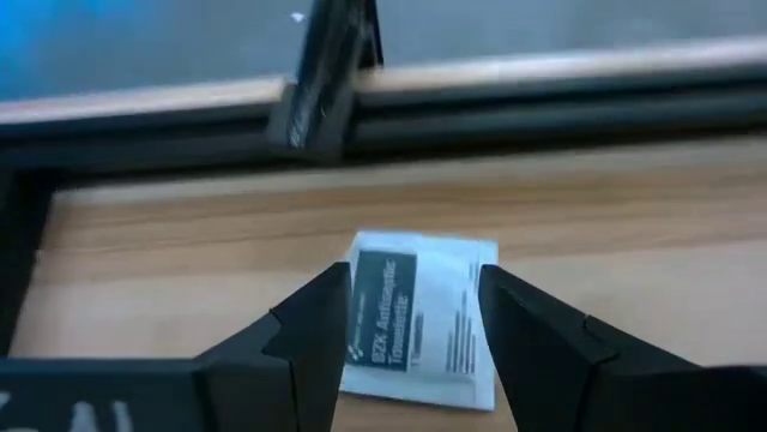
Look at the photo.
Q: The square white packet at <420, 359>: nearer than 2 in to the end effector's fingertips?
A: yes
